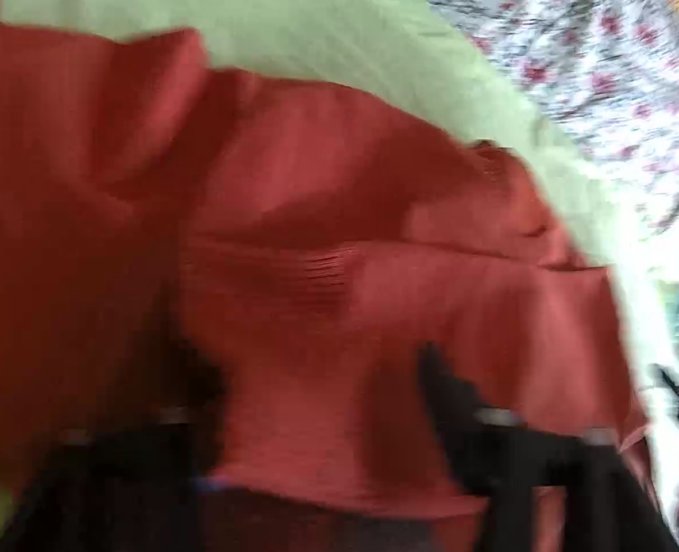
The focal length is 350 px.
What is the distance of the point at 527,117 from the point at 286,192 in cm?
43.0

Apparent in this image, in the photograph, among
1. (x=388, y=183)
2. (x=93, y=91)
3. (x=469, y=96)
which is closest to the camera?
(x=93, y=91)

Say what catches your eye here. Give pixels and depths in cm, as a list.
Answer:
- rust-orange sweater (287, 226): 15.0 cm
- lime-green sheet (240, 3): 20.9 cm

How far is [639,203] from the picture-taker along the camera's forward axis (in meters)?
0.56

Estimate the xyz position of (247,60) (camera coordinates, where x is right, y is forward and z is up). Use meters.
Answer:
(-0.061, 0.199, 0.142)

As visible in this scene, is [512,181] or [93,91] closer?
[93,91]

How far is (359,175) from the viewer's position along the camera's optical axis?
0.19 metres

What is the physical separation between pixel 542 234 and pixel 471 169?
0.396ft

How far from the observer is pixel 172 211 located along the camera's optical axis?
11.9 centimetres

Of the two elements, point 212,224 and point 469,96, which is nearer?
point 212,224

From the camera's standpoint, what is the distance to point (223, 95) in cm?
14.5

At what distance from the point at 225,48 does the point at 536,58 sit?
0.43 m

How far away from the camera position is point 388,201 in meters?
0.19

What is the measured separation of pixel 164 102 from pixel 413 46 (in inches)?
11.72

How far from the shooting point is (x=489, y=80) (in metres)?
0.38

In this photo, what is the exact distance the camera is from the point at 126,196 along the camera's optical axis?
115mm

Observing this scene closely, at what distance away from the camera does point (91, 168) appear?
107 mm

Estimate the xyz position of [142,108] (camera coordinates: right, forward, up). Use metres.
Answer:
(-0.081, 0.118, 0.068)
